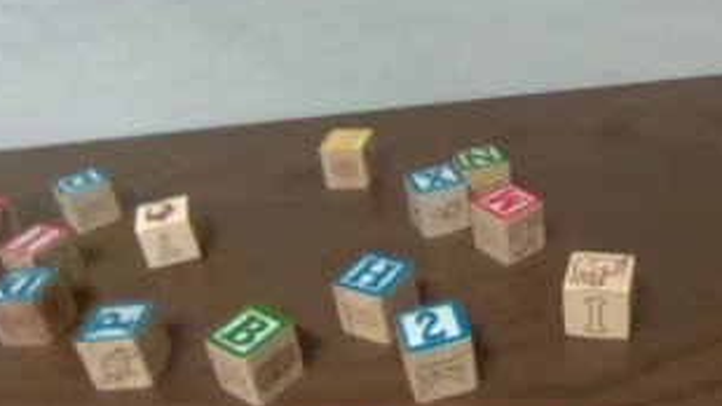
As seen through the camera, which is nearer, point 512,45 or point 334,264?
point 334,264

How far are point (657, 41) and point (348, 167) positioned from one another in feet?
0.90

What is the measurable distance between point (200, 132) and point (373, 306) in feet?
1.10

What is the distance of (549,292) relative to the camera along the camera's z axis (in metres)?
0.39

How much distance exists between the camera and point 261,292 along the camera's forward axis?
0.43m

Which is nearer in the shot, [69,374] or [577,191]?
[69,374]

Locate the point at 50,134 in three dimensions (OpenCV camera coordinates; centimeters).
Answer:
(-25.7, -5.7, 67.8)

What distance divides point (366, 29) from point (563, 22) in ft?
0.51

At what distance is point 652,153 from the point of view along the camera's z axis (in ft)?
1.62

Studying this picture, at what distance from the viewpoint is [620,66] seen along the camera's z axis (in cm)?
59.3

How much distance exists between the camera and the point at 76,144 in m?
0.67

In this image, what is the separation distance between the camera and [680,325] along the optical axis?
34.6 cm

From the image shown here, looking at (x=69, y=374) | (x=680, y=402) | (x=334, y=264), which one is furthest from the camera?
(x=334, y=264)

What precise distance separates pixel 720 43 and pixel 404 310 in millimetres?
376

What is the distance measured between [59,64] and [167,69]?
0.09 meters

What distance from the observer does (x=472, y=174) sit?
447mm

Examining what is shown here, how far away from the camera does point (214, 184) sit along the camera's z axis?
1.849ft

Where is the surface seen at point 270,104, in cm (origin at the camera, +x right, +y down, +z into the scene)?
(-7.1, -8.1, 64.2)

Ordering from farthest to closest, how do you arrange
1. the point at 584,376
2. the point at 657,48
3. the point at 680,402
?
the point at 657,48 > the point at 584,376 > the point at 680,402

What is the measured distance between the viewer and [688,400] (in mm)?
305

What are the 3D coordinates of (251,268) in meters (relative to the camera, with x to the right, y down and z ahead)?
(-0.062, 0.039, 0.458)

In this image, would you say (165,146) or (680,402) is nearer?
(680,402)

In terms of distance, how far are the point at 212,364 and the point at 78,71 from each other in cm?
35.3
